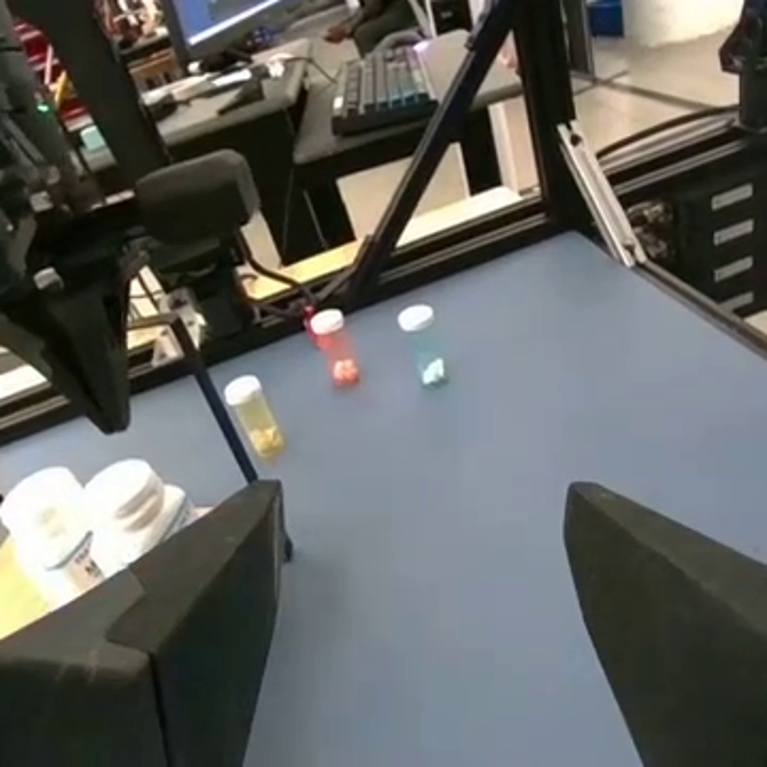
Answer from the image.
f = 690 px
Which side of the frame, right or left, would you cut away to lose the small white bottle seen at [43, 514] while keeping the white cap seen at [416, 316]?
=> left
If objects in the photo were listed from top to bottom, which of the white cap seen at [416, 316] or the small white bottle seen at [43, 514] would come earlier?
=> the white cap
Would it be a mistake to say the small white bottle seen at [43, 514] is farther from the camera than the white cap seen at [416, 316]?
=> yes
To tow the small white bottle seen at [43, 514] closer to the centre of the photo, which side of it should the rope be tied to, right or left?
=> right
If both were the same real size, which would look smaller in the photo: the small white bottle seen at [43, 514] or the white cap seen at [416, 316]?
=> the white cap
Turn the image a quarter turn anticlockwise: which of the white cap seen at [416, 316] or the small white bottle seen at [43, 514] is then nearer the right-hand edge?
=> the small white bottle
